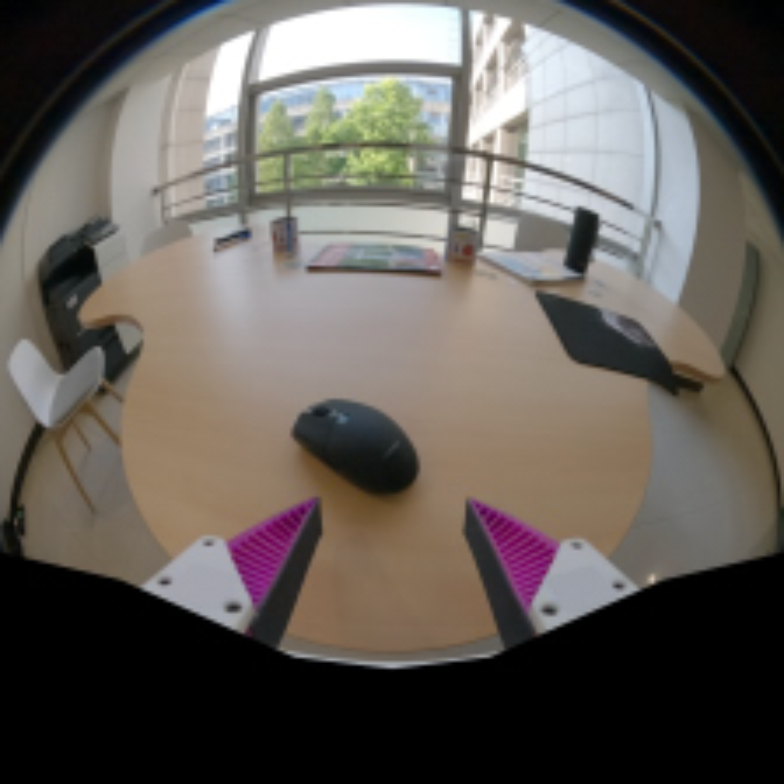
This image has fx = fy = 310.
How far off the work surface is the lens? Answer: roughly 209 millimetres
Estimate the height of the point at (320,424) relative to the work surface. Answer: roughly 29 millimetres
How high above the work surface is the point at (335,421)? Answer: roughly 33 millimetres
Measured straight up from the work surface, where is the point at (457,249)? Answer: roughly 38 millimetres
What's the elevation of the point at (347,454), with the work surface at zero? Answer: roughly 27 millimetres
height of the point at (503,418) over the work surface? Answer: roughly 0 millimetres
